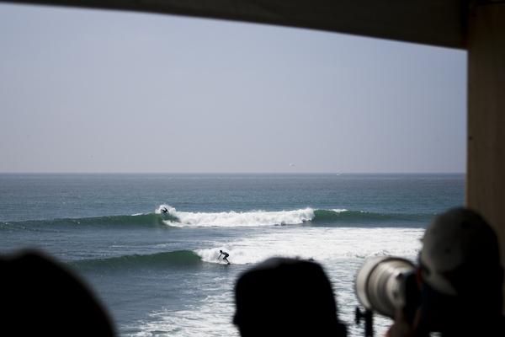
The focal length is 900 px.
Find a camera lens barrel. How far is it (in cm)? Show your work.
Position in the image: (383, 284)
Opposite edges: (371, 309), (396, 257)
Span in pixels = sqrt((396 - 371)^2 + (309 - 257)^2) = 58 px
True span ≈ 13.9 cm
Distance from the camera = focal length * true span / span in pixels = 900 * 13.9 / 58 = 215.7 cm
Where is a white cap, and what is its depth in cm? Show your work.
Position in the image: (455, 247)
Opposite edges: (423, 280), (483, 219)
Span in pixels = sqrt((483 - 423)^2 + (280 - 219)^2) = 86 px
True span ≈ 19.8 cm
Distance from the camera = focal length * true span / span in pixels = 900 * 19.8 / 86 = 207.2 cm
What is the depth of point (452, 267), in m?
2.087
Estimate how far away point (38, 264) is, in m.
1.911
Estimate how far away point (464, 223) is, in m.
2.086
